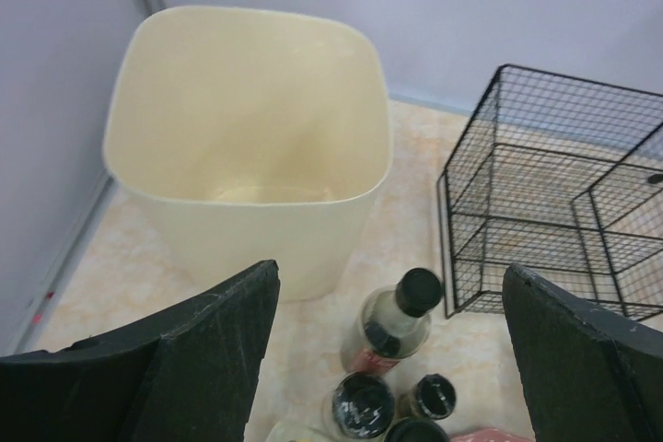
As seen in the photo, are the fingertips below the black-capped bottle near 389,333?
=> No
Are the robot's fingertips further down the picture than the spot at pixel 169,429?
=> No
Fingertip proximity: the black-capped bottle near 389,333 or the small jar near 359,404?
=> The black-capped bottle
